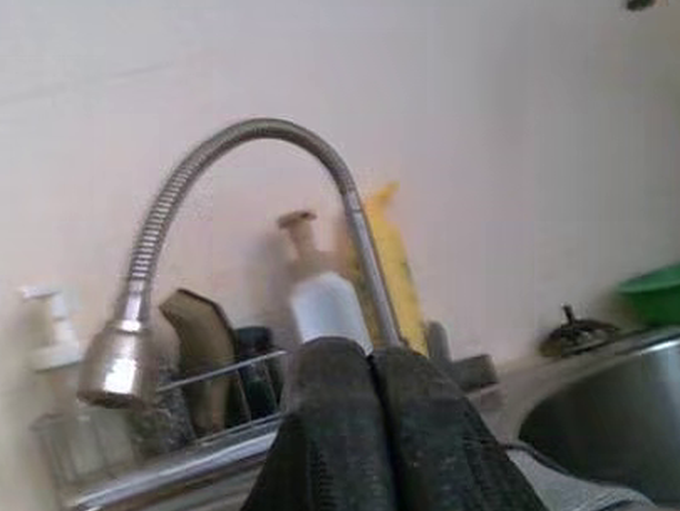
Pick the farther one: pixel [312, 354] or the flexible faucet at [159, 218].
flexible faucet at [159, 218]
Where along the depth axis is pixel [645, 344], counting from the camera, in centimetres? Digits only.
59.7
Find the depth of pixel [310, 424]. I need it in centimetres. Digits only.
7.0
Is the distance from the camera to pixel [679, 138] greater than the distance to pixel [226, 263]? Yes or no?
Yes
depth from camera for pixel [275, 315]
I need it in centimetres. Digits only.
58.8
Depth to pixel [221, 46], please. I need it in centimetres. Digits only.
62.1
